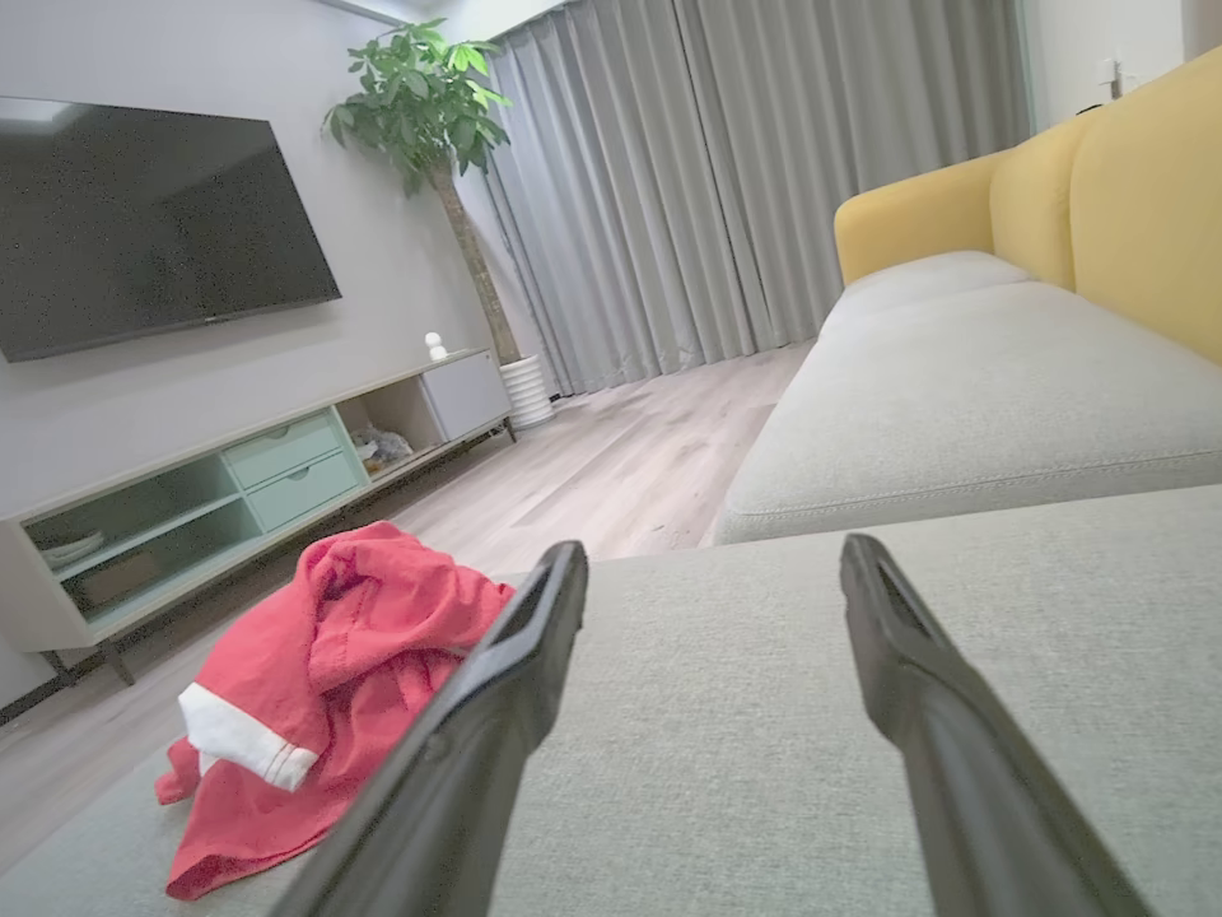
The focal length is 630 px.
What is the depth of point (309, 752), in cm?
32.2
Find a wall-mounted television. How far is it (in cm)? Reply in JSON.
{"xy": [119, 214], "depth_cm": 191.1}
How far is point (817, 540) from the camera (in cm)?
45.5
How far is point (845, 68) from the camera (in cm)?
310.9
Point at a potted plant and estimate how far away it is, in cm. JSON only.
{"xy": [413, 116], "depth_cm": 295.8}
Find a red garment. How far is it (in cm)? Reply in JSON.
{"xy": [332, 660], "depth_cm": 34.1}
